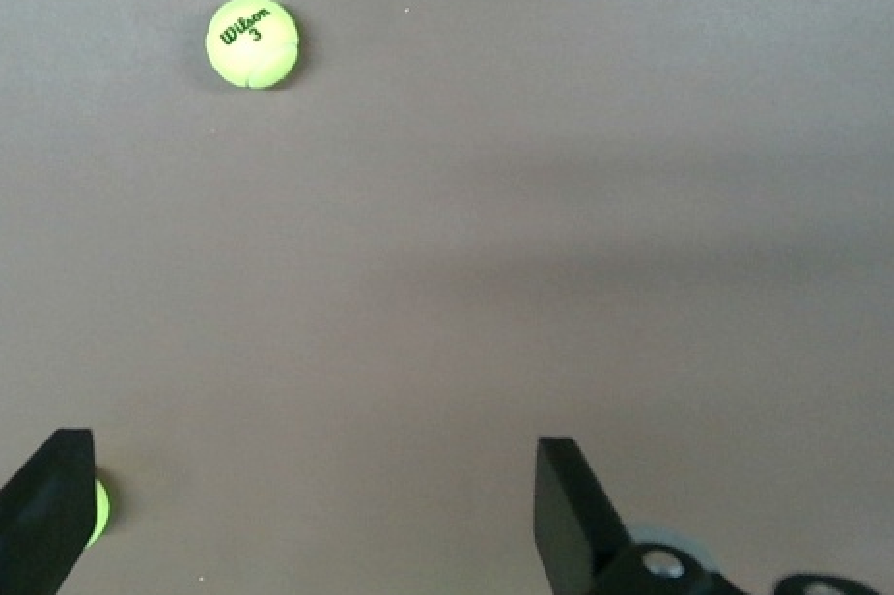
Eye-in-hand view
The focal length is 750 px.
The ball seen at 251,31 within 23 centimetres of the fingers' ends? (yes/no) no
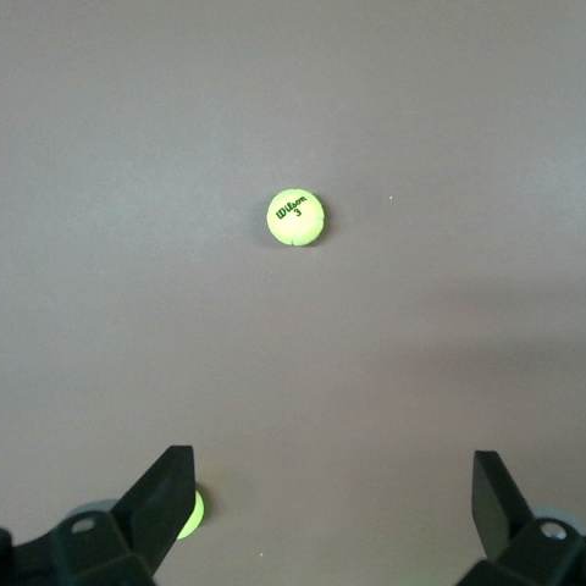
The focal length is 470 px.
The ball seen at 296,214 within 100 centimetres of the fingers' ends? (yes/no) yes
